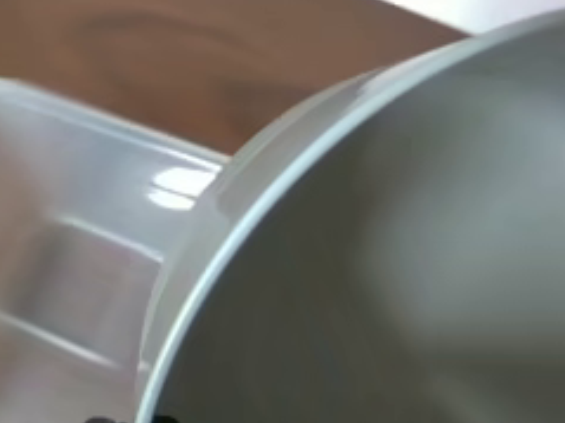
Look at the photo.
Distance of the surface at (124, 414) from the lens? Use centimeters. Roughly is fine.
40cm
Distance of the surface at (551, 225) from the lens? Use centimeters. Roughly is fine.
15cm
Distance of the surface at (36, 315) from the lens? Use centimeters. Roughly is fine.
42cm
